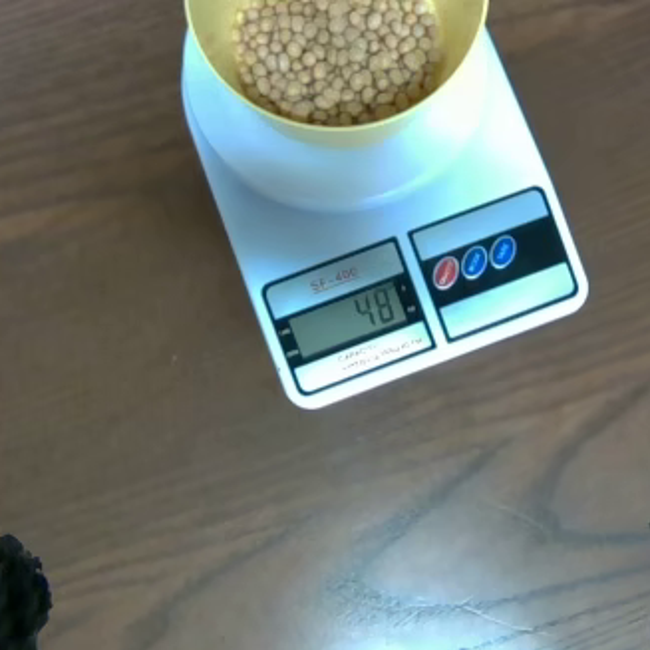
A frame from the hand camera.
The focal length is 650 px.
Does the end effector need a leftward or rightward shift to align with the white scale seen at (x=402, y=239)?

Right, I think.

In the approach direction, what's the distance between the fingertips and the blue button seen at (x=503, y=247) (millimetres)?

226 millimeters or so.

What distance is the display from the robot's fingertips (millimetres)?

215 millimeters away.

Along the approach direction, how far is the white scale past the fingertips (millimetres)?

226 millimeters ahead.

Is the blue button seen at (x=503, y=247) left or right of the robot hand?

Easy: right.

